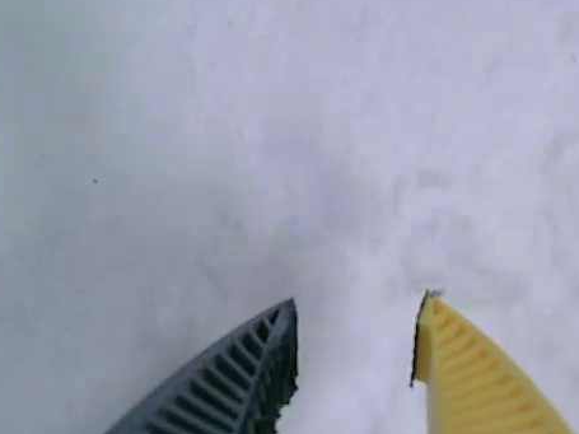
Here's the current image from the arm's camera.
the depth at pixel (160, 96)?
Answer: Roughly 6.8 in
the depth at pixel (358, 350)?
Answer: Roughly 6.4 in
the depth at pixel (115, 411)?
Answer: Roughly 6.6 in
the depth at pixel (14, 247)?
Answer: Roughly 6.9 in
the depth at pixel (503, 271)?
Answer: Roughly 6.3 in
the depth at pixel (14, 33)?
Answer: Roughly 7.2 in
